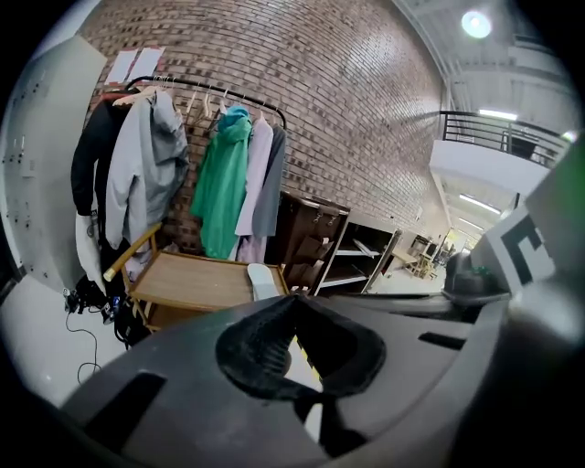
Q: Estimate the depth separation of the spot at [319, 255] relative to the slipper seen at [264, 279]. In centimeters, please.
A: The spot at [319, 255] is farther by 22.9 cm.
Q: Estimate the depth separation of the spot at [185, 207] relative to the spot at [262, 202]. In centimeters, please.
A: The spot at [185, 207] is farther by 22.5 cm.
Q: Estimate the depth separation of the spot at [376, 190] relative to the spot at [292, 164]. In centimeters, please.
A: The spot at [376, 190] is farther by 54.5 cm.
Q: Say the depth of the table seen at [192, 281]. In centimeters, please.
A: Roughly 48.6 cm from the viewpoint.
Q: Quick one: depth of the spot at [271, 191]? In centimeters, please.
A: Maybe 62.0 cm.
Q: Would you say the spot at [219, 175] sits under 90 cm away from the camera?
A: Yep.
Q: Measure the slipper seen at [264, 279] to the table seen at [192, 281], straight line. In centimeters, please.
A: Approximately 31.9 cm.
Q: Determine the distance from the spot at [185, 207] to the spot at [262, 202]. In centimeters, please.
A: I get 68.7 cm.
